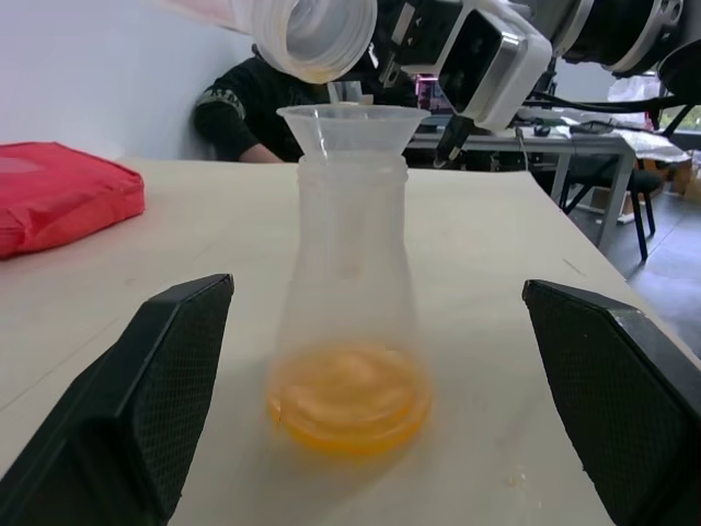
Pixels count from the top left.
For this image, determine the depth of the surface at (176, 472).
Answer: 69 millimetres
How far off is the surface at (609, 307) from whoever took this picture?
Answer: 75 millimetres
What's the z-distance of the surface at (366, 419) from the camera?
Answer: 212 millimetres
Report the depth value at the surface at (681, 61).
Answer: 260 millimetres
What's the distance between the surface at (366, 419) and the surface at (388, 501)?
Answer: 44 millimetres
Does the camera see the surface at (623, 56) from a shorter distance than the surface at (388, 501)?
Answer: no
